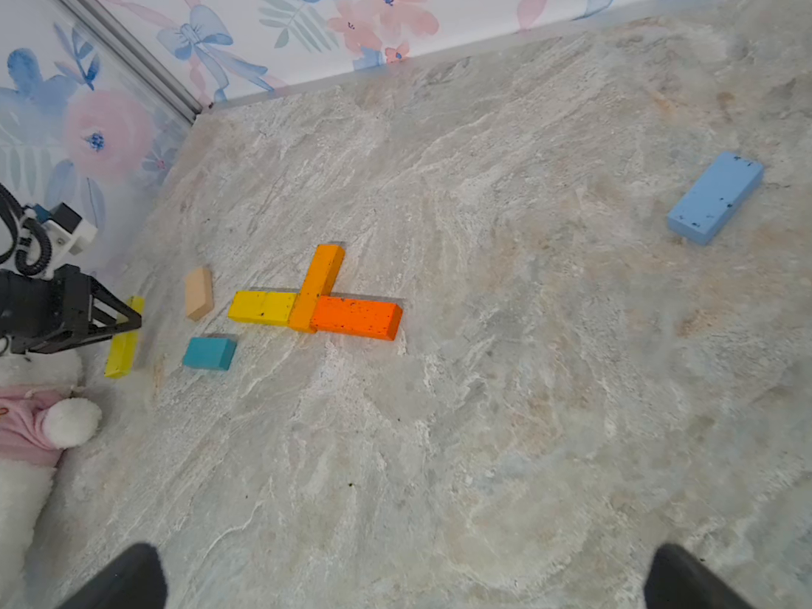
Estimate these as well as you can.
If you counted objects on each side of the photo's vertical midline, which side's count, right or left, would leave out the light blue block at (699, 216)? left
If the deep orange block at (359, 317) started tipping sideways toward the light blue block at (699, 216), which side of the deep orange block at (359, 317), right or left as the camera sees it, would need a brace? right
